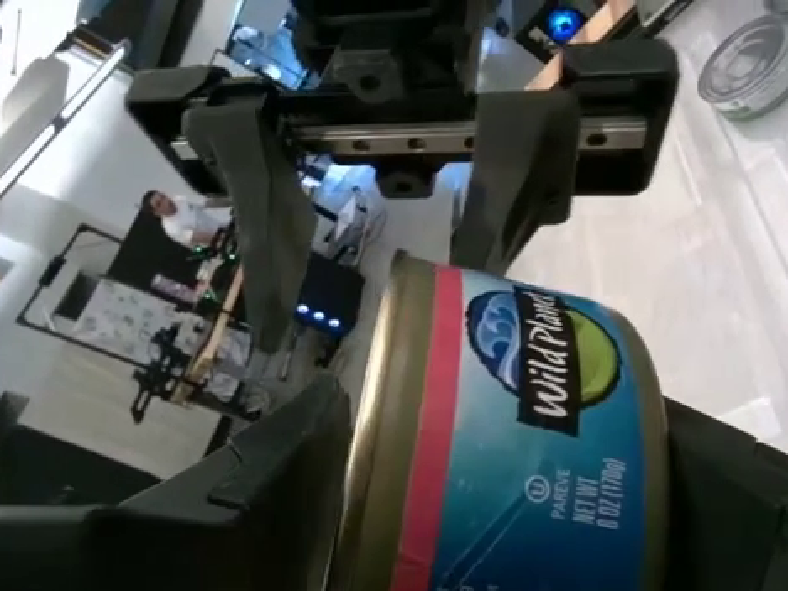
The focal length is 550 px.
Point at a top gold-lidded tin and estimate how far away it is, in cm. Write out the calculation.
Pixel: (508, 454)
Edges: (358, 429), (666, 429)
Size in the image = 666 - 358 = 308 px
True size ≈ 4.5 cm
Depth = focal length · true size / size in the image = 550 · 4.5 / 308 = 8.0 cm
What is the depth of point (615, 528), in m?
0.074
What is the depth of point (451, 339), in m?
0.084
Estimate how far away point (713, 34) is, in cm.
58.4
